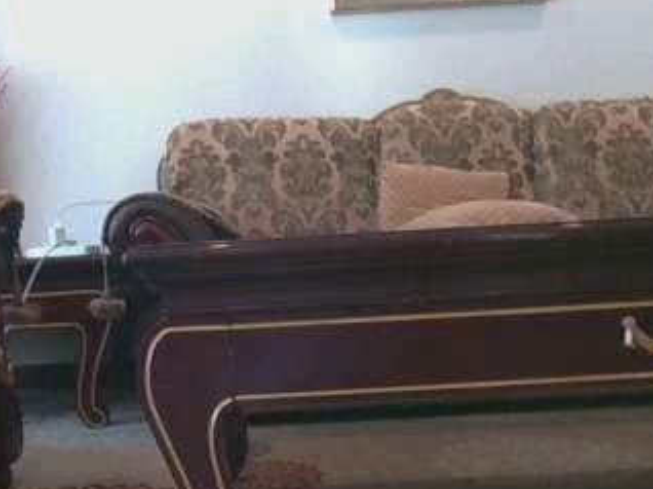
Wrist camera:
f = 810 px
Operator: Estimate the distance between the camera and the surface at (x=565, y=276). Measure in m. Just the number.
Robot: 1.06
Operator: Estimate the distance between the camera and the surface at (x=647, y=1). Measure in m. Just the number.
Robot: 3.34
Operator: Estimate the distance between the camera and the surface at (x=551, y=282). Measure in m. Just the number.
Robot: 1.06
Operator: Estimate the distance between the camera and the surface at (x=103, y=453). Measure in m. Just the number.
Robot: 1.97
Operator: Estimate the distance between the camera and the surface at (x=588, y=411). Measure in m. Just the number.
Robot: 2.27
